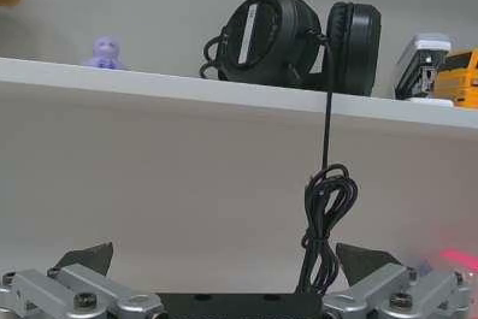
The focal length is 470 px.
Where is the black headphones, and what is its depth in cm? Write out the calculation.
Position in the image: (271, 39)
Edges: (221, 32), (377, 49)
Apparent size = √((377 - 221)² + (49 - 32)²) = 157 px
Real size ≈ 15.0 cm
Depth = focal length × real size / apparent size = 470 × 15.0 / 157 = 44.9 cm
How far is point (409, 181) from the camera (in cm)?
67.6
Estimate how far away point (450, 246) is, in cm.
68.9
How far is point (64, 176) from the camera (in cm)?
59.4
